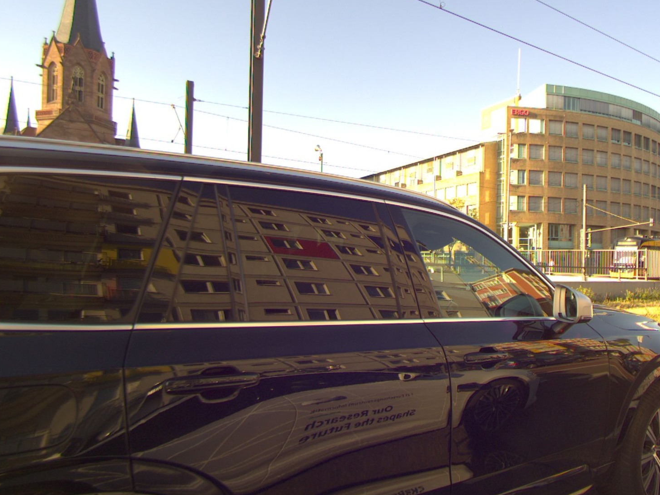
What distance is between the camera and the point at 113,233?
4.42ft

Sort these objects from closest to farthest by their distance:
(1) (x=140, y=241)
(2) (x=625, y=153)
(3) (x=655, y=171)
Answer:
(1) (x=140, y=241)
(2) (x=625, y=153)
(3) (x=655, y=171)

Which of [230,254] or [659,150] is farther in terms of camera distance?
[659,150]

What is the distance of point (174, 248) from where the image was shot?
4.58 ft

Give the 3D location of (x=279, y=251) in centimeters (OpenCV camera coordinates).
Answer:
(-17, 1, 155)

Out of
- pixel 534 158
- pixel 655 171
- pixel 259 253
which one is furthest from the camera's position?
pixel 655 171

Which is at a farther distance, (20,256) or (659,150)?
(659,150)

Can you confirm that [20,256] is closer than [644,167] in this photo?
Yes

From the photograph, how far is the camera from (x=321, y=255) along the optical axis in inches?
65.5

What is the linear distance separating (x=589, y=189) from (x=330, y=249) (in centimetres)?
7182

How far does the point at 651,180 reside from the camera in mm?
69237

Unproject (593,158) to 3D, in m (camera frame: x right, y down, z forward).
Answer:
(38.64, -12.48, 62.79)

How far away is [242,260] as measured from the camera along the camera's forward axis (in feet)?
4.84

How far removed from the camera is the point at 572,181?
6177 centimetres

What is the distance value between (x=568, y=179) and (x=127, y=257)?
7027 cm

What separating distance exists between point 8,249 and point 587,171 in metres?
72.7

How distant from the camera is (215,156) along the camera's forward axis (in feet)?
5.13

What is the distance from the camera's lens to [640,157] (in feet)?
221

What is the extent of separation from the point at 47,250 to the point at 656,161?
89663mm

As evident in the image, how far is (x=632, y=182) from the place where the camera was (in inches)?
2606

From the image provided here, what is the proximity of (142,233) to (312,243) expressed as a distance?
0.56 metres

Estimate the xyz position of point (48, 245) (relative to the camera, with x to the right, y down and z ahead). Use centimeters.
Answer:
(-76, -1, 125)

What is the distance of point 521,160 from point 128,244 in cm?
6617
